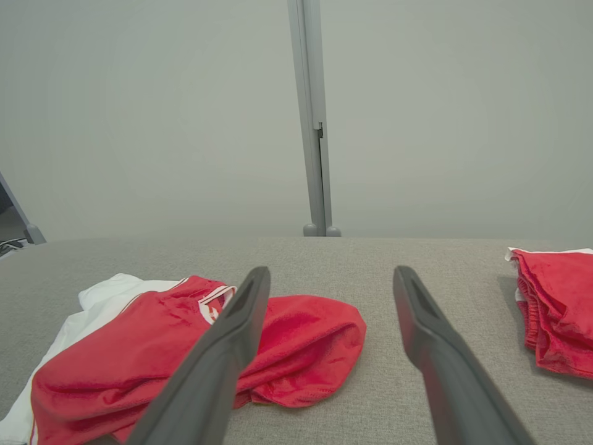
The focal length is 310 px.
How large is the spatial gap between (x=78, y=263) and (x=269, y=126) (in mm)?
474

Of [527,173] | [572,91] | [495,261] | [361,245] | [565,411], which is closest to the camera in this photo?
[565,411]

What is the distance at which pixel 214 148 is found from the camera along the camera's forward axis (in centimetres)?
81.1

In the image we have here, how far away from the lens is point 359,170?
73.0 centimetres

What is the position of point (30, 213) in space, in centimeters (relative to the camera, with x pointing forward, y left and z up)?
(107.3, 87.7, 2.8)

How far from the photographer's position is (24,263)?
21.67 inches

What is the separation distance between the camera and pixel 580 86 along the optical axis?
53.9 cm

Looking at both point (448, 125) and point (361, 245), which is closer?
point (361, 245)

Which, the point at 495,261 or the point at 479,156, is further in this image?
the point at 479,156

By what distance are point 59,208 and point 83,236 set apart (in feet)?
0.354

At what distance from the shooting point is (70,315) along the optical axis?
386 millimetres

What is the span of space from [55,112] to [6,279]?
22.03 inches

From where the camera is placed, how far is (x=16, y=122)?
3.002ft

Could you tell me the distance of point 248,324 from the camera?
81 mm

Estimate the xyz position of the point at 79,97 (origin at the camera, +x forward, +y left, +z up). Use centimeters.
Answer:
(83.8, 54.7, 31.4)

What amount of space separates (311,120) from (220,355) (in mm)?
705

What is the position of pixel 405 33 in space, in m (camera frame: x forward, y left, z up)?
(0.588, -0.207, 0.360)

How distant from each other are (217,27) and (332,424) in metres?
0.756

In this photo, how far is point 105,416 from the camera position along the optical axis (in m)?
0.219

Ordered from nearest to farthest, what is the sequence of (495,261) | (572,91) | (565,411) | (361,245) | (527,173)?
(565,411) < (495,261) < (361,245) < (572,91) < (527,173)

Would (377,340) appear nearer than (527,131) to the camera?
Yes

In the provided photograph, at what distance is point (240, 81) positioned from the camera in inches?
28.53

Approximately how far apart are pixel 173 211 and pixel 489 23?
34.45 inches
